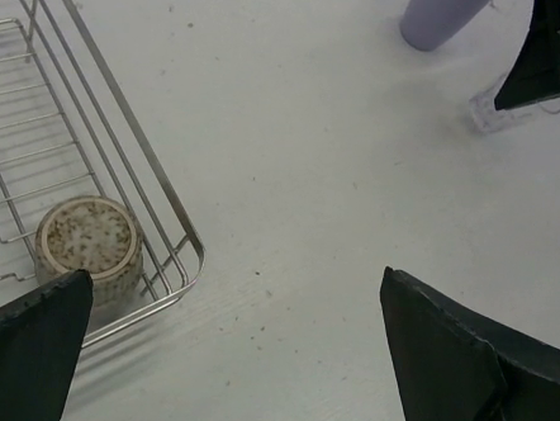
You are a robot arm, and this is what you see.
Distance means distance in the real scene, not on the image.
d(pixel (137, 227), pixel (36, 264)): 6.6 cm
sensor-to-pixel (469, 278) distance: 47.4 cm
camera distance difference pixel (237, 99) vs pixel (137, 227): 15.7 cm
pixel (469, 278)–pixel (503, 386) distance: 41.7 cm
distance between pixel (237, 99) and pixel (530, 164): 34.5 cm
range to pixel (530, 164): 57.4 cm
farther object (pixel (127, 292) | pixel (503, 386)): Pixel (127, 292)
